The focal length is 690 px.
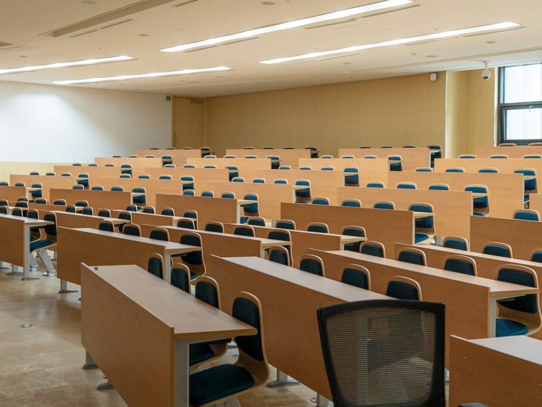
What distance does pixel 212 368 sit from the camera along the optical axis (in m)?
3.77

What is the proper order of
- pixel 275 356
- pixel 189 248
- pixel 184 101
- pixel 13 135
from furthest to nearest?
pixel 184 101 > pixel 13 135 > pixel 189 248 > pixel 275 356

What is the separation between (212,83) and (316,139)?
11.2 ft

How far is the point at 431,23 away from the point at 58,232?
6209mm

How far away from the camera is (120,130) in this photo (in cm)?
2136

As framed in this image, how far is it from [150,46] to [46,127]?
8.37 m

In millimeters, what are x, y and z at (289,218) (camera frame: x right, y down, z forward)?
(262, 216, 9905)

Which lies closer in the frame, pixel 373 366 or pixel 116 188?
pixel 373 366

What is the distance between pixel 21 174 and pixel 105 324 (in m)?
15.8

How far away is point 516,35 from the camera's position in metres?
11.5

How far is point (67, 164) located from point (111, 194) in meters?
8.21

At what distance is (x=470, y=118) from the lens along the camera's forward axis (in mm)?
17423

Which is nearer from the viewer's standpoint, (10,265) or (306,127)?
(10,265)

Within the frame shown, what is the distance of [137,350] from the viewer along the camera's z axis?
361cm

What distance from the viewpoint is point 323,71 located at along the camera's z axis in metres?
16.4

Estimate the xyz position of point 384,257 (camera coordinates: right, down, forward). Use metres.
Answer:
(0.99, 0.48, 6.17)

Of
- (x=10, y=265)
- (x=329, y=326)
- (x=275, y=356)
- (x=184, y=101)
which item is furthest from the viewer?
(x=184, y=101)

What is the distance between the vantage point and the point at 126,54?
1347cm

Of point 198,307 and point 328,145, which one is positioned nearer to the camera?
point 198,307

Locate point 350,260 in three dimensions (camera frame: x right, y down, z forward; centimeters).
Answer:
(62, 45, 547)

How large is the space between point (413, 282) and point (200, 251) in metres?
3.47

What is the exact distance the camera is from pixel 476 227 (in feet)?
25.3

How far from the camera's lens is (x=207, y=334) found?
10.5ft
